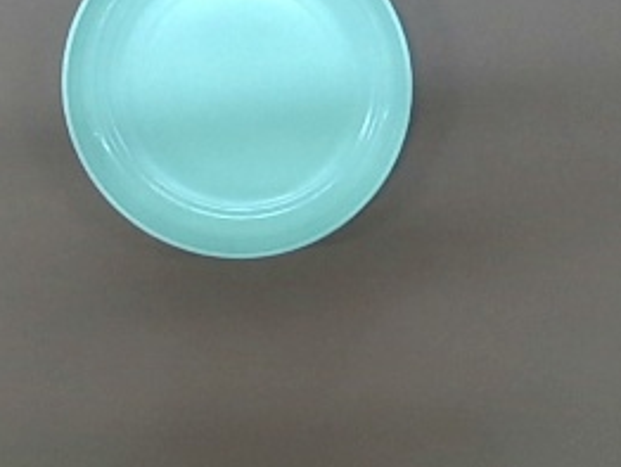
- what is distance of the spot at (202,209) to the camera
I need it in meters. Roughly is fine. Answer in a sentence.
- The estimated depth of the spot at (202,209) from the camera is 0.55 m.
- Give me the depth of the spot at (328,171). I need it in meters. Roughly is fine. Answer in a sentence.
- The spot at (328,171) lies at roughly 0.54 m from the camera.
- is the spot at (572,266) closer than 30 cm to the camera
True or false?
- False.
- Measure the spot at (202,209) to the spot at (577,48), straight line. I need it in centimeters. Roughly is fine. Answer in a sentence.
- Measured in 3D, the distance from the spot at (202,209) to the spot at (577,48) is 24 cm.
